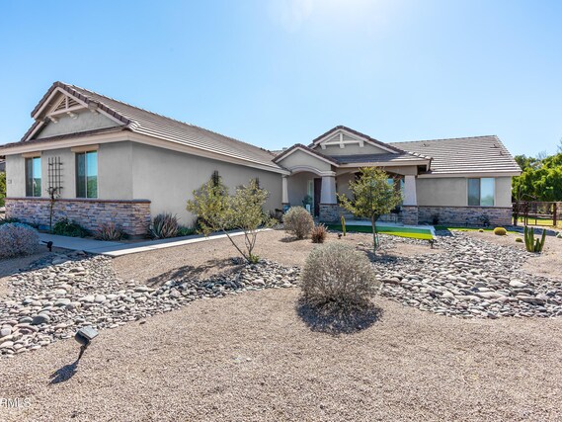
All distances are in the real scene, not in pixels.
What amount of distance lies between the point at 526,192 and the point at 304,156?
917 inches

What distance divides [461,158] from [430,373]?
20111 millimetres

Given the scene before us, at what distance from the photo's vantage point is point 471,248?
10006 millimetres

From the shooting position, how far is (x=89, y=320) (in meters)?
4.37

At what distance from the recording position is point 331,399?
2609 mm

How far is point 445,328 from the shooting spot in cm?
402

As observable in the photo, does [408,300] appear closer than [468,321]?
No

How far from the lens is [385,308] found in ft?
15.4

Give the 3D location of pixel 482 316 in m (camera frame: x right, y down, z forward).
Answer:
(3.05, 1.60, 4.48)

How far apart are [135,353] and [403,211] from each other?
51.4 feet

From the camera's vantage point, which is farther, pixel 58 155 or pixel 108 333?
pixel 58 155

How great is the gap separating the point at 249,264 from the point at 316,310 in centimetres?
295

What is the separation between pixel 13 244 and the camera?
7735 millimetres

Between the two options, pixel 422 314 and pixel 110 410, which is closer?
pixel 110 410

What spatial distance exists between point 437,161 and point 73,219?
21051 mm

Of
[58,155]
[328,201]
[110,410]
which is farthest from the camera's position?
[328,201]

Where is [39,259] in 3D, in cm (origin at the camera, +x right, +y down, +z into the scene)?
(-628, 125, 752)

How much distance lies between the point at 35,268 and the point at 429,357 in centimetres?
827

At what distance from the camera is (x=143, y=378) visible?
9.72ft

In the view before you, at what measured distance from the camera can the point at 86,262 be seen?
7.41 meters

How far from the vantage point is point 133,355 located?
11.1ft

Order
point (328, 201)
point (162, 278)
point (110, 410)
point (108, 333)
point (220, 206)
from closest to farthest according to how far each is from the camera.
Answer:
1. point (110, 410)
2. point (108, 333)
3. point (162, 278)
4. point (220, 206)
5. point (328, 201)

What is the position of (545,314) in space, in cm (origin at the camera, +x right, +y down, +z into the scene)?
(406, 159, 457)
